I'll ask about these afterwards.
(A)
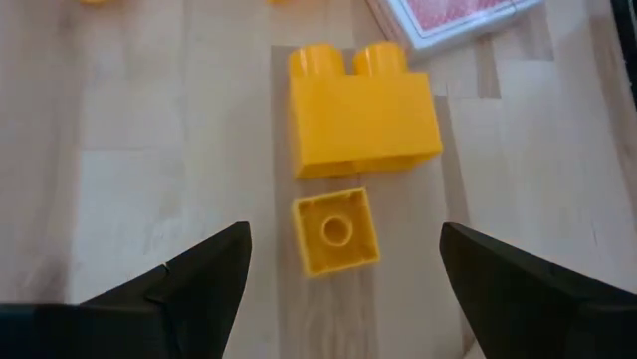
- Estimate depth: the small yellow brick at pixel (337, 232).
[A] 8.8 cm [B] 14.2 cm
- [B]
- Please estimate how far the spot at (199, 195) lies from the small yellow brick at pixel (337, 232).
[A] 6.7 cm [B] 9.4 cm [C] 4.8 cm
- [A]
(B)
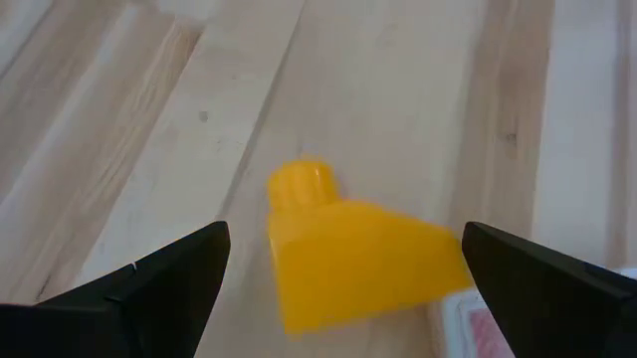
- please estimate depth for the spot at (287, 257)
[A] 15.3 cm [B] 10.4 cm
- [B]
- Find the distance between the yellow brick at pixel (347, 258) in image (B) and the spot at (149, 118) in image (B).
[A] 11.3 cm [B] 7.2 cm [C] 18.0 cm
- [A]
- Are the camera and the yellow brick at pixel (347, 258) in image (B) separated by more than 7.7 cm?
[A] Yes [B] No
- [A]
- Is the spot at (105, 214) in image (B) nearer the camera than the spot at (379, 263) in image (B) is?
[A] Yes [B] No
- [B]
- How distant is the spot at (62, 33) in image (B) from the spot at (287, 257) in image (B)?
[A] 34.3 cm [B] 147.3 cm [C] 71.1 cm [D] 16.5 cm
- [D]
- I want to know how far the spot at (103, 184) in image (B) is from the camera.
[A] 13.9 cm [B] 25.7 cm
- [A]
